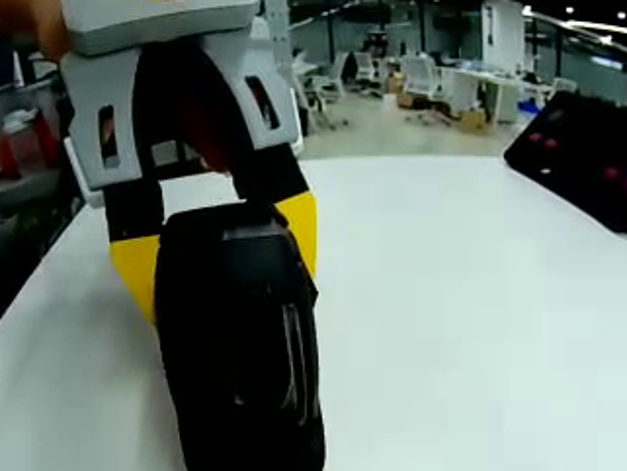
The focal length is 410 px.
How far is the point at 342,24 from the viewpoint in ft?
16.637

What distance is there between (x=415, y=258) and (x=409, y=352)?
0.095 m

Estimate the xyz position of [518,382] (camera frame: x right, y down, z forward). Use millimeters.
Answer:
(100, 65, 171)

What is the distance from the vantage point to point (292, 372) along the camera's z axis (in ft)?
0.359

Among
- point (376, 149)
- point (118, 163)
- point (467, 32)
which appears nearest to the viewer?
point (118, 163)

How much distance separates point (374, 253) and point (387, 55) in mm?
5522

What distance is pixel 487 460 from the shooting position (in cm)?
13.4

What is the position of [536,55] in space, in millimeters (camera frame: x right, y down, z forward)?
(3019, -2506, 4611)

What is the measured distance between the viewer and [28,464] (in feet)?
0.403

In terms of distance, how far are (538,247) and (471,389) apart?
177 millimetres

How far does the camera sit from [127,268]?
151 millimetres

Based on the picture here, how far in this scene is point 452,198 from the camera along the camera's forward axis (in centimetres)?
38.0

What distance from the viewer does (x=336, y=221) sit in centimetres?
33.0

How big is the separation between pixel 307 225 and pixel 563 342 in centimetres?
15.6

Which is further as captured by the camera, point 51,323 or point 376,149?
point 376,149

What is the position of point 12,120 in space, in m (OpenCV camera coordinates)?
(-0.738, -0.330, 0.818)

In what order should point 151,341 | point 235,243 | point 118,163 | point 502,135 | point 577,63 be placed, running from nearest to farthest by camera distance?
1. point 235,243
2. point 118,163
3. point 151,341
4. point 502,135
5. point 577,63

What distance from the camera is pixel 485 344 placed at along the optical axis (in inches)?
7.70

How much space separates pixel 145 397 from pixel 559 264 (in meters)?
0.288

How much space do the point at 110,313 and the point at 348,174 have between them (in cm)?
28.9

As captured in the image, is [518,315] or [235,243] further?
[518,315]

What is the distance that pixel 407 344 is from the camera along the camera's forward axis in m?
0.196

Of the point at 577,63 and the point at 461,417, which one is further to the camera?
the point at 577,63
